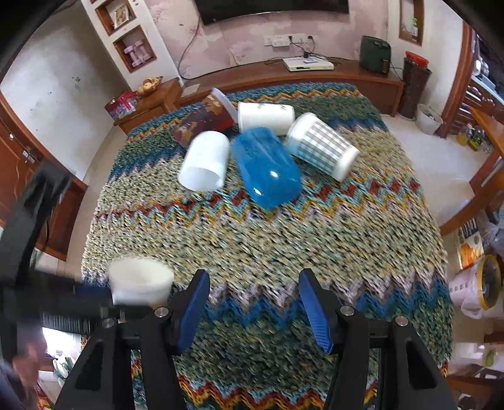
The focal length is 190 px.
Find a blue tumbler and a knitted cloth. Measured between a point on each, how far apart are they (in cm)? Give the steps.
Blue tumbler: at (270, 174), depth ≈ 22.4 cm
Knitted cloth: at (366, 234), depth ≈ 21.8 cm
Difference across the image ≈ 14.2 cm
Depth difference = 22.4 − 21.8 = 0.6 cm
Total distance = √(difference across the image² + depth difference²) = √(14.2² + 0.6²) = 14.2 cm
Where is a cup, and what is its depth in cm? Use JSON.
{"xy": [310, 140], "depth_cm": 22.4}
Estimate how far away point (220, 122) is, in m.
0.307
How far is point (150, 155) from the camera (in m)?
0.379
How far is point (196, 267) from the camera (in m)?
0.244
